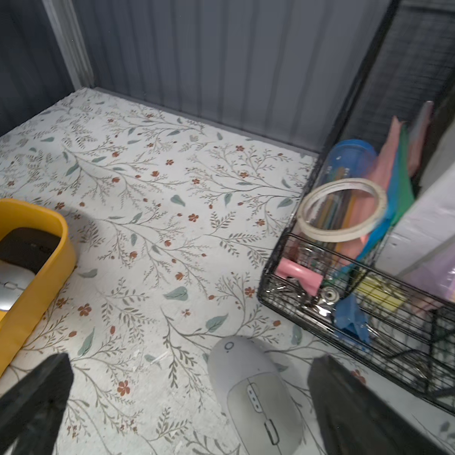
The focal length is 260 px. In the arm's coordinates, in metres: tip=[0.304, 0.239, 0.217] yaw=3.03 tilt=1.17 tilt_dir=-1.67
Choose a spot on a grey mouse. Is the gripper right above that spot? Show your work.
Grey mouse: pixel (248, 384)
Where the gripper would land: (201, 424)
Gap right in the picture ~ 0.045 m
Gap up in the picture ~ 0.025 m
Picture right, in the arm's axes = (cos(yaw), sin(yaw)) = (cos(3.03), sin(3.03)) = (-0.994, 0.111)
Picture up, in the arm's axes = (-sin(yaw), cos(yaw)) = (-0.111, -0.994)
Move = gap right * picture right + gap up * picture up = 0.045 * (-0.994, 0.111) + 0.025 * (-0.111, -0.994) = (-0.048, -0.020) m
Goal = tip + move = (0.304, 0.239) + (-0.048, -0.020) = (0.256, 0.219) m
Distance to move = sqrt((-0.048)**2 + (-0.020)**2) = 0.052 m
Lined up (within 0.02 m)? 0.052 >= 0.02, so no
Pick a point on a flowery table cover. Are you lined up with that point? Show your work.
Flowery table cover: pixel (175, 196)
Where the gripper would land: (201, 424)
Gap right in the picture ~ -0.042 m
Gap up in the picture ~ 0.299 m
Picture right, in the arm's axes = (cos(yaw), sin(yaw)) = (cos(3.03), sin(3.03)) = (-0.994, 0.111)
Picture up, in the arm's axes = (-sin(yaw), cos(yaw)) = (-0.111, -0.994)
Move = gap right * picture right + gap up * picture up = -0.042 * (-0.994, 0.111) + 0.299 * (-0.111, -0.994) = (0.009, -0.302) m
Goal = tip + move = (0.304, 0.239) + (0.009, -0.302) = (0.313, -0.063) m
Distance to move = sqrt(0.009**2 + (-0.302)**2) = 0.302 m
Lined up (within 0.02 m)? 0.302 >= 0.02, so no
